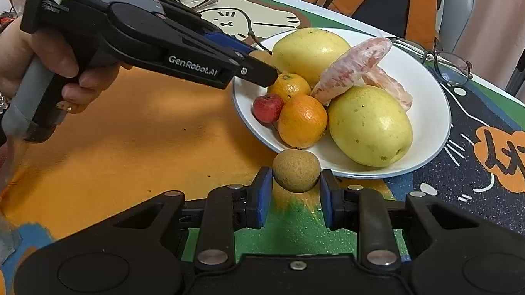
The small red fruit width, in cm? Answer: About 2.4 centimeters
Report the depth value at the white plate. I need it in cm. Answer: About 25.9 centimeters
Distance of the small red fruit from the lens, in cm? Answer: About 23.1 centimeters
